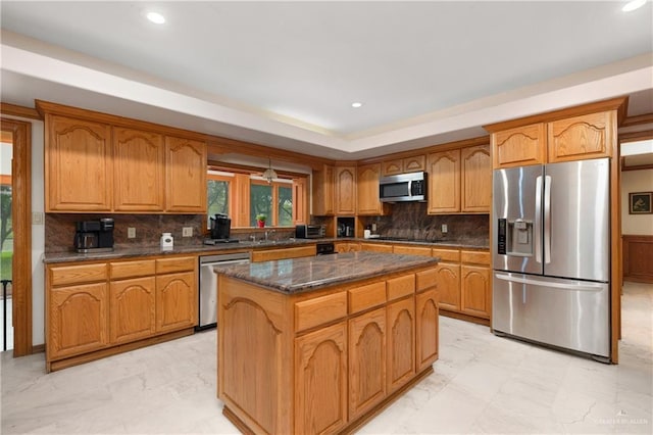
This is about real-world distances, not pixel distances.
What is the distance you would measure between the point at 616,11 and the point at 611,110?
35.6 inches

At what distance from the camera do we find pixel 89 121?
9.84ft

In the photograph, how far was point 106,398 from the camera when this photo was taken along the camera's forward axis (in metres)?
2.21

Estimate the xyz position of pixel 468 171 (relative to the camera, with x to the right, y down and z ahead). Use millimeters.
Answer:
(1862, -607, 4141)

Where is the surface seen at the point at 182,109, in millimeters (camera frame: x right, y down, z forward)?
(-1369, -1021, 3002)

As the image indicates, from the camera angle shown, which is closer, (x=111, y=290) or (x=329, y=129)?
(x=111, y=290)

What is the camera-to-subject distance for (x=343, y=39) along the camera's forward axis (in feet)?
7.98

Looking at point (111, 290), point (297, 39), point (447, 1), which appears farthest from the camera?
point (111, 290)

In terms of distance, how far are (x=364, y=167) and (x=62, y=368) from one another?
451cm

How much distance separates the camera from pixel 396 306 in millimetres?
2127

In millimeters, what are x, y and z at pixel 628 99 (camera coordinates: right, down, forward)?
(2575, -1006, 2703)

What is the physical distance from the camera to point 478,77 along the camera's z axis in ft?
10.1

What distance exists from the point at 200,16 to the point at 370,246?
3.64 meters

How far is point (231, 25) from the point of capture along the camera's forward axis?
2.26 metres

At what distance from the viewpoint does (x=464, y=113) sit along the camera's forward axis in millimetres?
3572

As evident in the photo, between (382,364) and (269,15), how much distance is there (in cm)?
242

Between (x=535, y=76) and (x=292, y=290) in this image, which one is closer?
(x=292, y=290)

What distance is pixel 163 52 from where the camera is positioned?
262cm

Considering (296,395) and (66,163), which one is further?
(66,163)

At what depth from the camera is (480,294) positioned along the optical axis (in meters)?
3.73

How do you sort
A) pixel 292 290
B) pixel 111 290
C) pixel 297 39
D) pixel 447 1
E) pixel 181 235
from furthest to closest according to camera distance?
pixel 181 235 → pixel 111 290 → pixel 297 39 → pixel 447 1 → pixel 292 290

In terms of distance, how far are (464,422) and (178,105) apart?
337 centimetres

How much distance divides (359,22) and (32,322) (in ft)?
12.8
